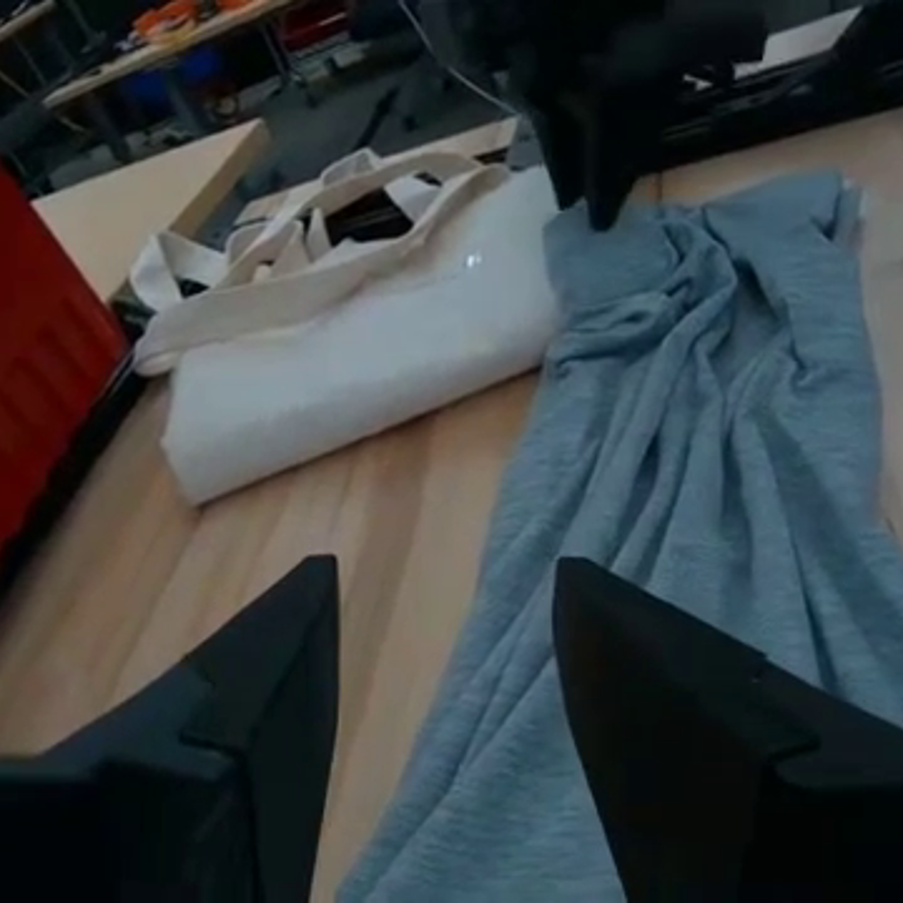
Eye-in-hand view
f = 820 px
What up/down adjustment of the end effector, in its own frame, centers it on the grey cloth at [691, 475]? 6.6 cm down
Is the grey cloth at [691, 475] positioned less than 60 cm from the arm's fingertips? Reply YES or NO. YES
